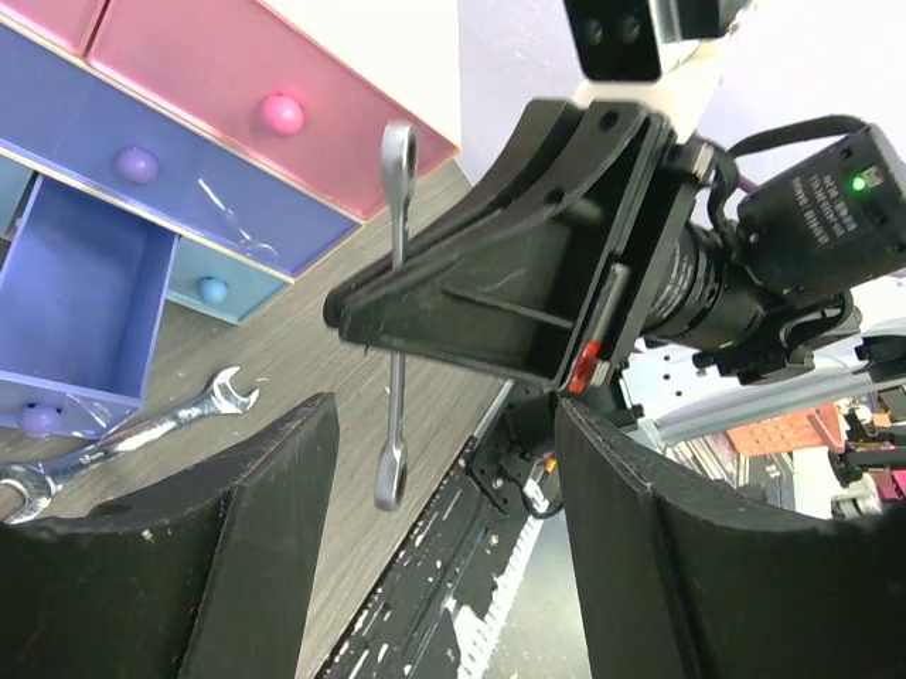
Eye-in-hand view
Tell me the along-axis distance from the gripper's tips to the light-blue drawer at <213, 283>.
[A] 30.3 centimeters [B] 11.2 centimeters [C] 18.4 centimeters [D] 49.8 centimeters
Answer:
C
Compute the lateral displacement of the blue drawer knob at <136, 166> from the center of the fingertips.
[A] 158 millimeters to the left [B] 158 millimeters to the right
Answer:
A
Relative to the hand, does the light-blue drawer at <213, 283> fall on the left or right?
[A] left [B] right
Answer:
A
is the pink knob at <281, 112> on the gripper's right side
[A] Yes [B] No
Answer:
B
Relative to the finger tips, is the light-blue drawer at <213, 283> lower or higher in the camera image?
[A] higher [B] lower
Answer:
A
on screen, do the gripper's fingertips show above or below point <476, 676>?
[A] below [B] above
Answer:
B
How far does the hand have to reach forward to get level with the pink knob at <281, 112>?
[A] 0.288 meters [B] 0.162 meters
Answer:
B
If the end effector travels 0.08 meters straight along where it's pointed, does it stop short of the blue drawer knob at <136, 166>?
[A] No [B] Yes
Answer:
B
